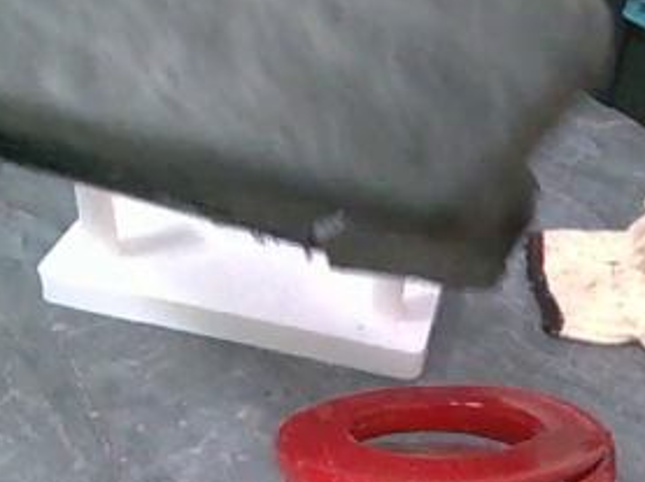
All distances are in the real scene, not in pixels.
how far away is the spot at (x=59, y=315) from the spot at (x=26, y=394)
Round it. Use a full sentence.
The spot at (x=26, y=394) and the spot at (x=59, y=315) sit about 4 cm from each other.
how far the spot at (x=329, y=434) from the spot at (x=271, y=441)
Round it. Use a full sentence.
The spot at (x=329, y=434) and the spot at (x=271, y=441) sit about 24 cm from each other.
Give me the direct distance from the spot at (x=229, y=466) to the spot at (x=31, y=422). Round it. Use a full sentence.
The direct distance between the spot at (x=229, y=466) and the spot at (x=31, y=422) works out to 7 cm.
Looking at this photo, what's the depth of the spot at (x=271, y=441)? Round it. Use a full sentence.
The camera's distance to the spot at (x=271, y=441) comes out to 33 cm.
